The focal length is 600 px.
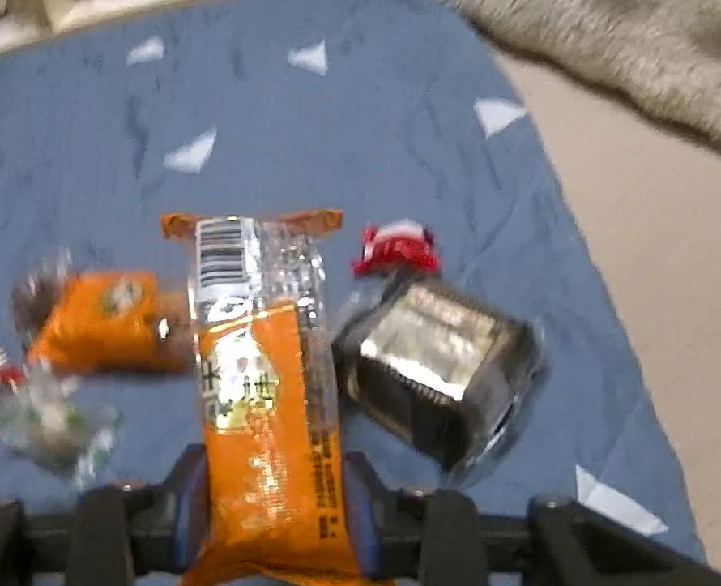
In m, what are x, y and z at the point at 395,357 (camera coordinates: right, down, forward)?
(0.014, 0.025, 0.233)

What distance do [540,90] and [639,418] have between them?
28.4 centimetres

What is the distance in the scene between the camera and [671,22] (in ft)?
1.139

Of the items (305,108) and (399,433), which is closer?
(399,433)

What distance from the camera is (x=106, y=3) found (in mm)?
553

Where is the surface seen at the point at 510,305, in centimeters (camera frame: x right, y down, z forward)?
(7.2, 0.6, 28.3)

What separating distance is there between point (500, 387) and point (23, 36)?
0.596 meters

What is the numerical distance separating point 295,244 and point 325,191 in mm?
184

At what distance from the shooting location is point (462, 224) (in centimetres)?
31.9

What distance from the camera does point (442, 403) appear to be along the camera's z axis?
21.9 centimetres

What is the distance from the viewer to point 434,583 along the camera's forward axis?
0.228 feet

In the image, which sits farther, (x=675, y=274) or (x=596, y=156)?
(x=596, y=156)

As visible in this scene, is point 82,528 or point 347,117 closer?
point 82,528

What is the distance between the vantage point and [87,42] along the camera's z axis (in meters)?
0.501

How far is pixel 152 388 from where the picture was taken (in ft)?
0.869

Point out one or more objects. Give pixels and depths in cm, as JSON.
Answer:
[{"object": "orange snack bar", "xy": [268, 414], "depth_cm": 13.5}]

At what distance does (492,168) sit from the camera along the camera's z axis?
343mm

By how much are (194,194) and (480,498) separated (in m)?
0.239
